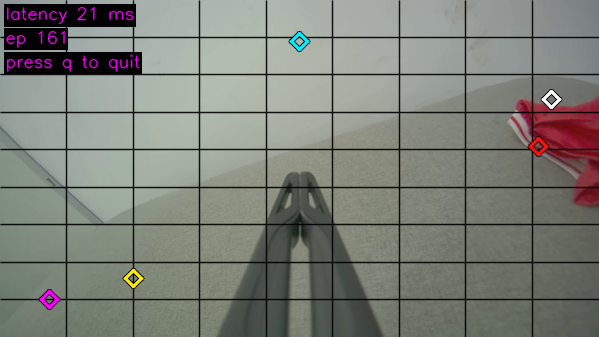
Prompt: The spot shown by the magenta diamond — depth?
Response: ~384 mm.

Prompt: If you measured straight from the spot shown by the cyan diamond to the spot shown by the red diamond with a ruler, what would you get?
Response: ~492 mm.

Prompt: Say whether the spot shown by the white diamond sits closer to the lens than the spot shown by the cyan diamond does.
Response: Yep.

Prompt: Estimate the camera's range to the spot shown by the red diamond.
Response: ~215 mm.

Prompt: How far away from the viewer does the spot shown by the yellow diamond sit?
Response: ~322 mm.

